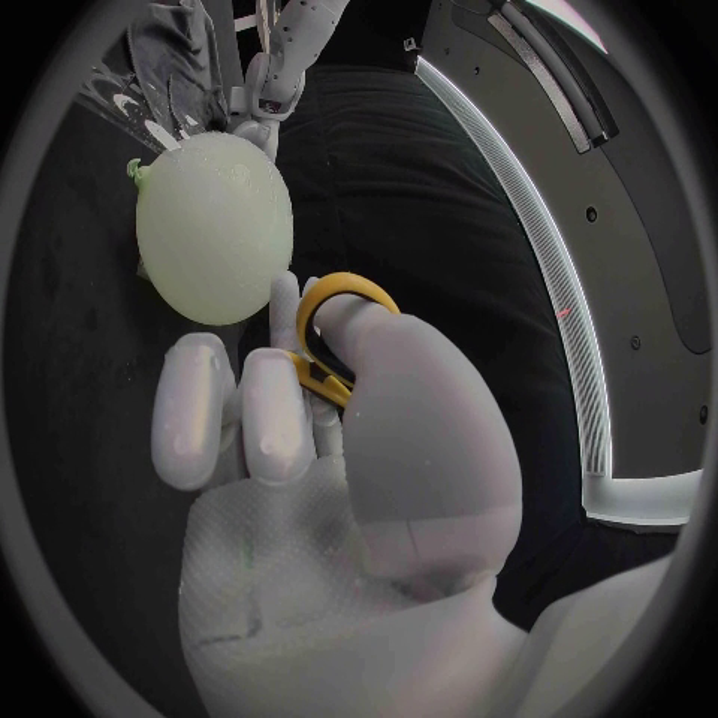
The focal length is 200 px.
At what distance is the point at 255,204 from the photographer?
14.0 cm

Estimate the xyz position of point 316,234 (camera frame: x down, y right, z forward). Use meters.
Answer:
(-0.417, -0.156, 0.781)

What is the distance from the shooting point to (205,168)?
0.324 feet

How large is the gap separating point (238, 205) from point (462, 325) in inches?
35.70

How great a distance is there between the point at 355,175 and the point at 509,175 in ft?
4.035

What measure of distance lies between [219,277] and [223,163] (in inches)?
2.96

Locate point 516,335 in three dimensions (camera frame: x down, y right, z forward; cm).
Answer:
(-9.6, 88.8, 88.4)

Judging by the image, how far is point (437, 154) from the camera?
1.053 metres

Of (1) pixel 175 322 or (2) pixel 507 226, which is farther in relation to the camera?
(2) pixel 507 226

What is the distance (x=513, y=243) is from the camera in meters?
1.021

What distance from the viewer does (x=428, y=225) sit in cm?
88.9

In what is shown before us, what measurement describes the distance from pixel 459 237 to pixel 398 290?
1.646 feet

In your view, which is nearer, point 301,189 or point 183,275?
point 183,275

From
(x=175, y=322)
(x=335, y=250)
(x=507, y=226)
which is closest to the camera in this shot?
(x=175, y=322)

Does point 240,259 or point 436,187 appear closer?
point 240,259

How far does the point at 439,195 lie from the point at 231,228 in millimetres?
1211

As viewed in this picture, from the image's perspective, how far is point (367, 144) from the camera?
3.151 ft

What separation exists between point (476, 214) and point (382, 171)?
2.012 ft

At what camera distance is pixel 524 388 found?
843mm

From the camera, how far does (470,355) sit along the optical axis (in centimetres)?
78.8

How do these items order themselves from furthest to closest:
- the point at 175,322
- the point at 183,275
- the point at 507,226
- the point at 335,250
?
the point at 507,226, the point at 335,250, the point at 175,322, the point at 183,275

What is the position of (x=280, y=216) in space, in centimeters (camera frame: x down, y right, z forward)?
(-11.1, -7.2, 17.2)

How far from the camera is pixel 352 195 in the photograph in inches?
33.50
